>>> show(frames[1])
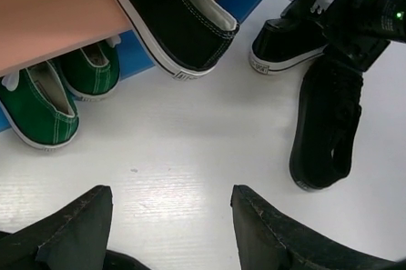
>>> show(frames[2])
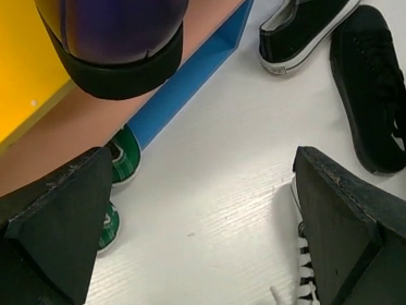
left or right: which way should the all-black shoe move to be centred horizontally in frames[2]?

left

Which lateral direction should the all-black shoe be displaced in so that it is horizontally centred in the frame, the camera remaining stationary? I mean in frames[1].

left

